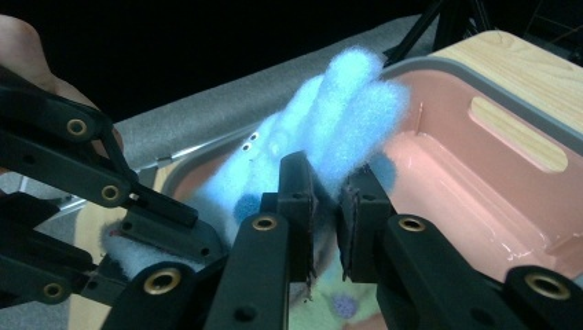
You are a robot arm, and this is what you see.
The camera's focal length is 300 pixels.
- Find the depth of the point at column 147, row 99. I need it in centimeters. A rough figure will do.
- roughly 129 centimeters
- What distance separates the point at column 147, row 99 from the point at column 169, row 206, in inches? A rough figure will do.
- roughly 53 inches
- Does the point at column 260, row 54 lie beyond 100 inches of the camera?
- no
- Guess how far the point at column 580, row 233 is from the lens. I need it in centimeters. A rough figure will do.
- roughly 21 centimeters
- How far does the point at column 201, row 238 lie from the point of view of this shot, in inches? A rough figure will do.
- roughly 4 inches
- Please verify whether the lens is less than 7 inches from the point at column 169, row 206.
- yes
